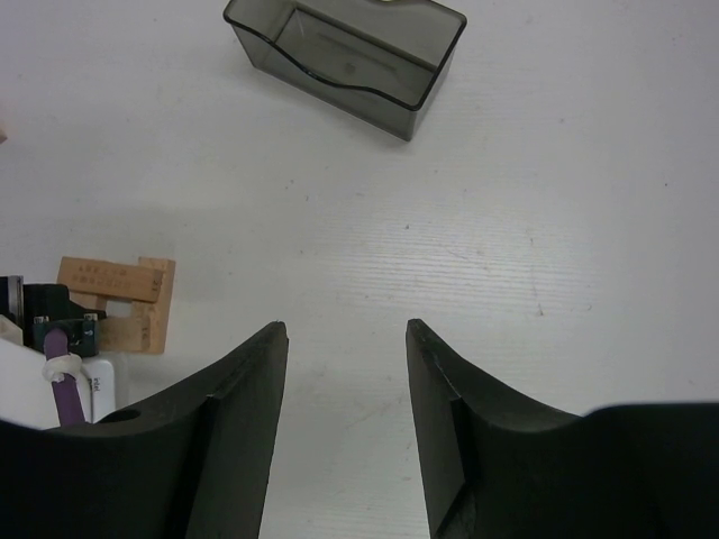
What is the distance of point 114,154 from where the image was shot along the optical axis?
1.224 feet

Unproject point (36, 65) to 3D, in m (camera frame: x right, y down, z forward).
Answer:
(-0.286, -0.182, 0.386)

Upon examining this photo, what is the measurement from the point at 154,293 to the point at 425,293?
20.7 cm

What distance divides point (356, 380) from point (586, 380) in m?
0.17

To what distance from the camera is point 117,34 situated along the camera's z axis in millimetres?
386

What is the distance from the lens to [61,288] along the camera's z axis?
0.752ft

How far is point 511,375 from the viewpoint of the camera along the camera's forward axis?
33.8cm

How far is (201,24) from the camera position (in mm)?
384

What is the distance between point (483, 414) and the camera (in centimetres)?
7.0

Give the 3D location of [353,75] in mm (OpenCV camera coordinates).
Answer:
(-7, -165, 370)

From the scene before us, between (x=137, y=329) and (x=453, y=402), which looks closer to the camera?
(x=453, y=402)

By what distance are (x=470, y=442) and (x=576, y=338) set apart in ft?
1.03

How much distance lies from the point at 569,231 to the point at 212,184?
29.0cm

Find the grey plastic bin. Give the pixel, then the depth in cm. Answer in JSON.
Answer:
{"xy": [348, 56], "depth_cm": 37.2}

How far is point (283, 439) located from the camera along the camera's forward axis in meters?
0.34

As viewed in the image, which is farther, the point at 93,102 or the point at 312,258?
the point at 93,102

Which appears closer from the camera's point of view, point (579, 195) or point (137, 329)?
point (137, 329)

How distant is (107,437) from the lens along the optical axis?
1.86 inches
